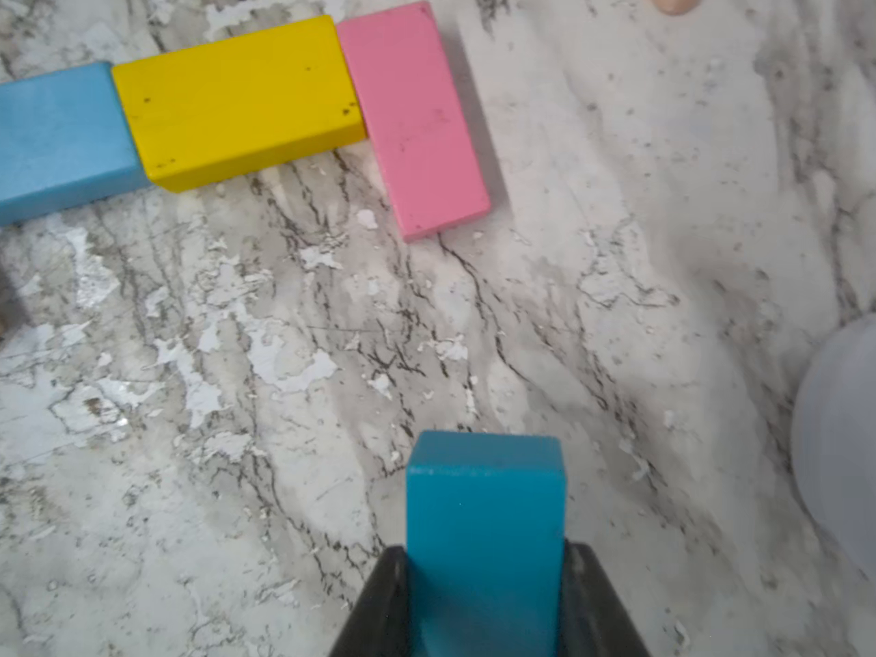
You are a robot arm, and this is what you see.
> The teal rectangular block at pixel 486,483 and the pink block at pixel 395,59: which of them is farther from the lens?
pink block
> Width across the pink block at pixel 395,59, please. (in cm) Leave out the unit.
2.8
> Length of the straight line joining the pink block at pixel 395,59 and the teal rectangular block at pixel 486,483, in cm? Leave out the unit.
11.4
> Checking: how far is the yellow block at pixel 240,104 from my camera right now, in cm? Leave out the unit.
12.7
